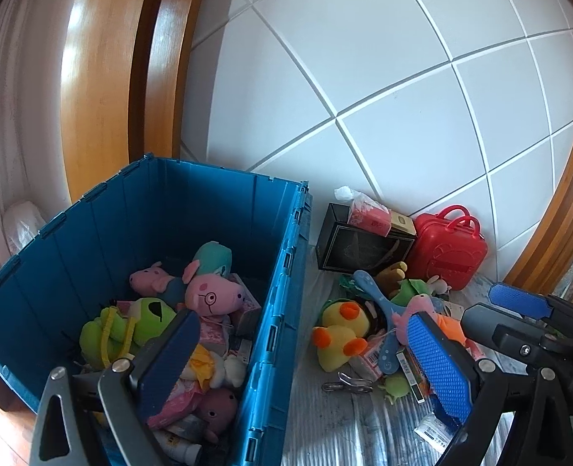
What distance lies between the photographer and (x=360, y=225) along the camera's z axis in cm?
67.0

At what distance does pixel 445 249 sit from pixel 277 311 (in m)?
0.660

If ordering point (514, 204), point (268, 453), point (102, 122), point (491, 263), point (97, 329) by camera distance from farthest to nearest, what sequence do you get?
point (491, 263)
point (514, 204)
point (102, 122)
point (97, 329)
point (268, 453)

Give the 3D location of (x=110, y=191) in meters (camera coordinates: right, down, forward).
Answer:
(-0.351, -0.084, 0.414)

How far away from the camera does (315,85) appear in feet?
2.003

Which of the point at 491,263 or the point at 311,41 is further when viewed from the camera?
the point at 491,263

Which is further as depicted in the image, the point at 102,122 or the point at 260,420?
the point at 102,122

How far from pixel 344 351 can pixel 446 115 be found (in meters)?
0.729

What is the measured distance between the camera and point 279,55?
0.565 metres

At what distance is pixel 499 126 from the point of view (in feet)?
1.935

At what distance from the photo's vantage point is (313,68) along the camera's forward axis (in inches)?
22.92

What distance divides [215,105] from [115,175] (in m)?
0.360

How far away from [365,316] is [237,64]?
73.0 centimetres

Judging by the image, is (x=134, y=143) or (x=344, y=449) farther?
(x=134, y=143)

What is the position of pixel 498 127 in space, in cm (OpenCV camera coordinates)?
(72.4, -37.5, 59.2)

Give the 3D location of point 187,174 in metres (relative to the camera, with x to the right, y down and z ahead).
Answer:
(-0.239, -0.141, 0.571)

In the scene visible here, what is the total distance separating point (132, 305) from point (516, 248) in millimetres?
1479

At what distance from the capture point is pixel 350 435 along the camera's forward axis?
1.226ft

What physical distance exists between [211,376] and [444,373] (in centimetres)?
35.2

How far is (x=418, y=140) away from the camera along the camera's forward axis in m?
0.668

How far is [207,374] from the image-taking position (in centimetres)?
32.5

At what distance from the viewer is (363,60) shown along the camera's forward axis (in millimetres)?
556

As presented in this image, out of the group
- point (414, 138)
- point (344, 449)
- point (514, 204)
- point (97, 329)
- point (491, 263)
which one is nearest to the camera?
point (97, 329)
